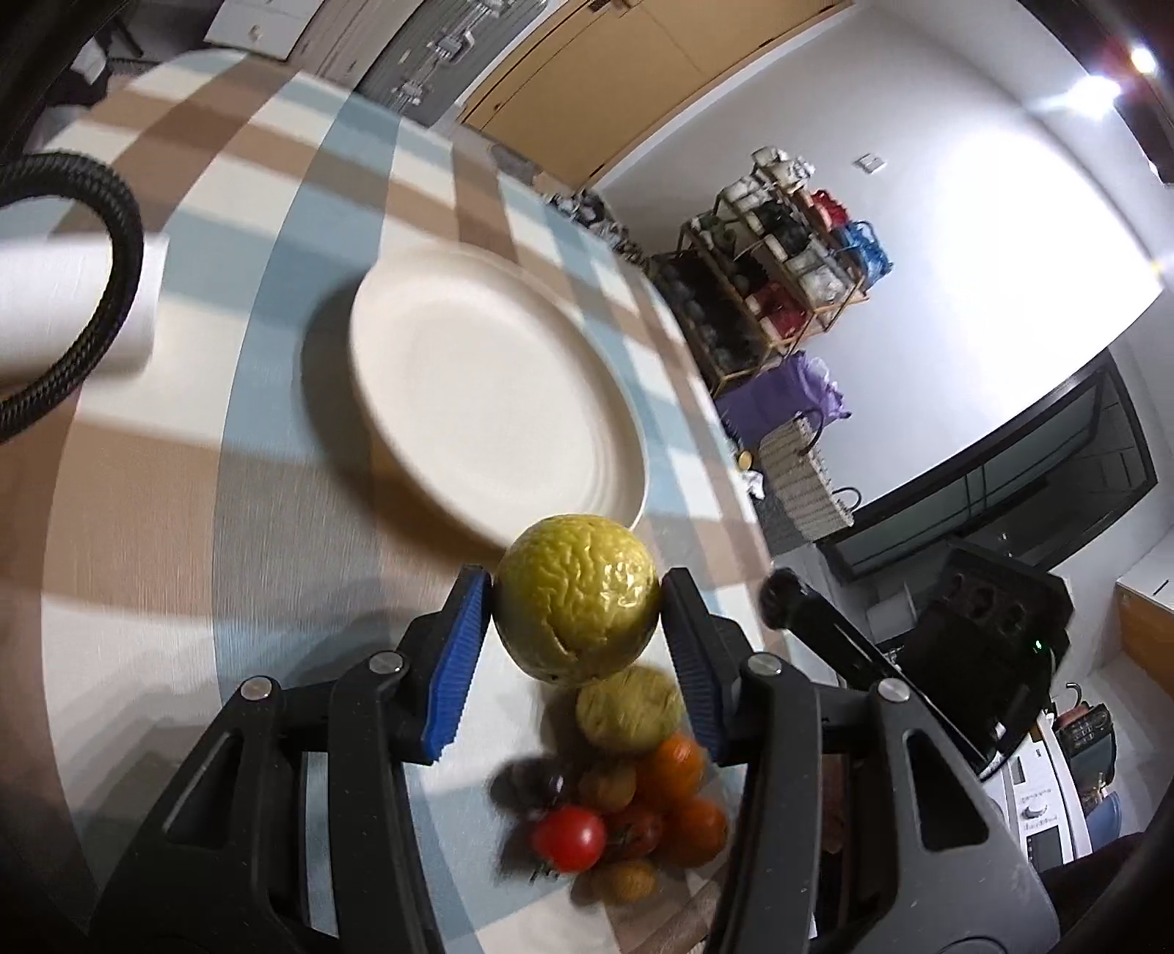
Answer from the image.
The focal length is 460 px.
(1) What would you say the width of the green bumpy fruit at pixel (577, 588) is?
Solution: 4.3 cm
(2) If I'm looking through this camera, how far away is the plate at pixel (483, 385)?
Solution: 28.6 cm
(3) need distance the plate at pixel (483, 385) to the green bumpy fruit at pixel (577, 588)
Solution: 20.5 cm
